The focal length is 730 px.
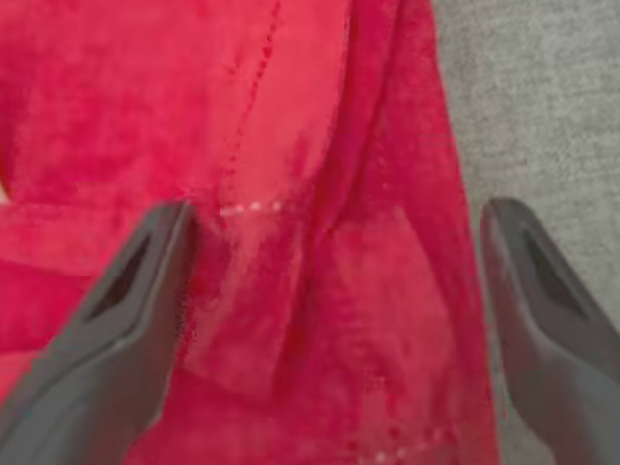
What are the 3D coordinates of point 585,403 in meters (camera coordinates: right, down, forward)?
(0.028, 0.017, 0.073)

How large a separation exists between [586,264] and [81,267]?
0.076 meters

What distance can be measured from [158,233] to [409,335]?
37 mm

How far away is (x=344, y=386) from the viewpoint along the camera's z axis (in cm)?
10.2

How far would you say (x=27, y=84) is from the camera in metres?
0.114

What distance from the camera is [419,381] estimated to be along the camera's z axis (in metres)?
0.101

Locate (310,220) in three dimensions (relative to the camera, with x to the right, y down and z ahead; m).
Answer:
(0.000, -0.002, 0.102)

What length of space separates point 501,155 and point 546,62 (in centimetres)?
1.8

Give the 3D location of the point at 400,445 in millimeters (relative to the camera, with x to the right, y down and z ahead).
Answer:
(12, 28, 99)

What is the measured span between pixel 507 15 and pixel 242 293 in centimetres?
6.4

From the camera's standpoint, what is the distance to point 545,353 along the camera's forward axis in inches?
3.13

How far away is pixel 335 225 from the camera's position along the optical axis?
0.105 meters

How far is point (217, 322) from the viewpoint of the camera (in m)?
0.103

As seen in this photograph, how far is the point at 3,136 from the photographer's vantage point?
11.4 centimetres

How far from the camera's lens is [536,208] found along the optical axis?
0.112 m

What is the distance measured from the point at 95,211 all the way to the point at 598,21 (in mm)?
86

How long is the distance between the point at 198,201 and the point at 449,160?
38 mm

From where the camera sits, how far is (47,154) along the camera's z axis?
113 millimetres
